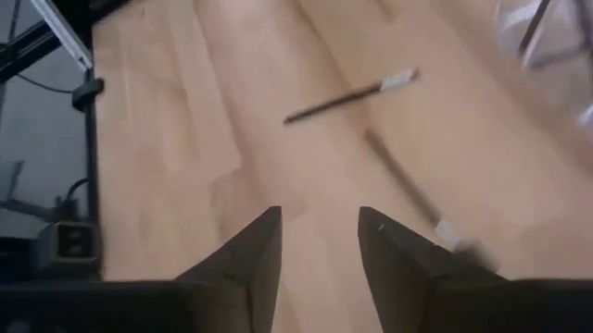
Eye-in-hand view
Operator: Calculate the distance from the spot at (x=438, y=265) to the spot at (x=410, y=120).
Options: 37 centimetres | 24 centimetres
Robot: 24 centimetres
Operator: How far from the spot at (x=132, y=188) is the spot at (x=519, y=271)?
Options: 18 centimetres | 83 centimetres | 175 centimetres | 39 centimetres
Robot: 39 centimetres
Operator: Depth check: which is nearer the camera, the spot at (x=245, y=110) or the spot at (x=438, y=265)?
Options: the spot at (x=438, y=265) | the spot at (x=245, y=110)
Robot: the spot at (x=438, y=265)
